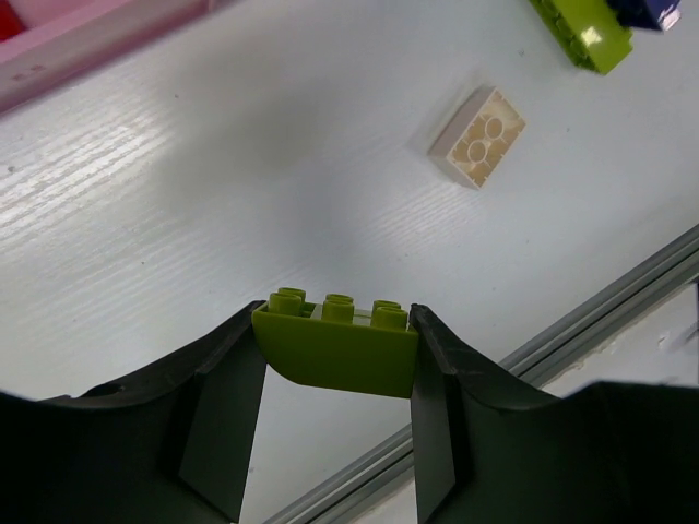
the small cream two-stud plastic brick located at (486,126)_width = 5.0 centimetres
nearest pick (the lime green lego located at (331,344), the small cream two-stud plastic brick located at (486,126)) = the lime green lego
